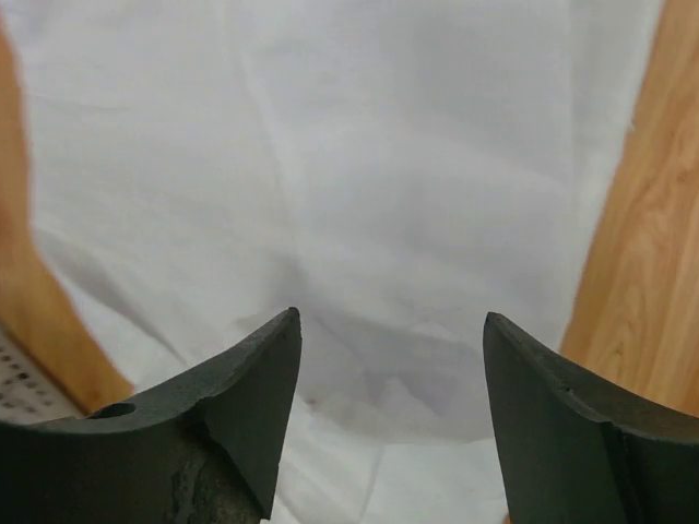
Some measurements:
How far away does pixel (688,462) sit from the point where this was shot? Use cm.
It's about 4.3 centimetres away.

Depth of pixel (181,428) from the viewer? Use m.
Looks like 0.067 metres.

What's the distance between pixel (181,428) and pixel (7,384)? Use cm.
They're about 42.0 centimetres apart.

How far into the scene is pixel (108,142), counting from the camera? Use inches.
Close to 12.5 inches.

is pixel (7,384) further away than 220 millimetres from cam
yep

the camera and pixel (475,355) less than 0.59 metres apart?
yep

